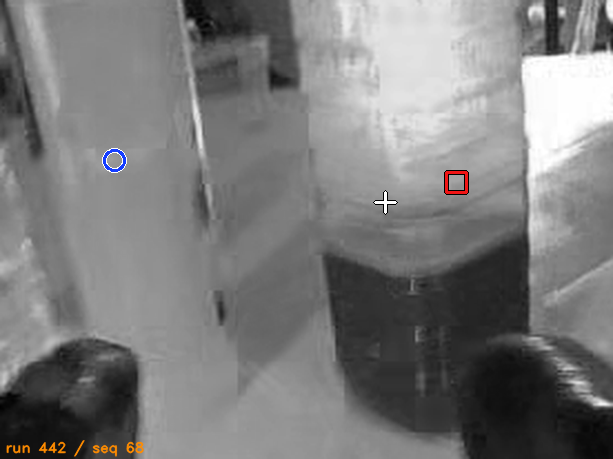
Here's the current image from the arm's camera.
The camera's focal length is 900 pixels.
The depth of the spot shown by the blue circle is twenty-eight centimetres.
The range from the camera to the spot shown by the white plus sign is twenty-six centimetres.
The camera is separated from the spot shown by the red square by twenty-five centimetres.
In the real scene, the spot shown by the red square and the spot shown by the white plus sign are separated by two centimetres, point to point.
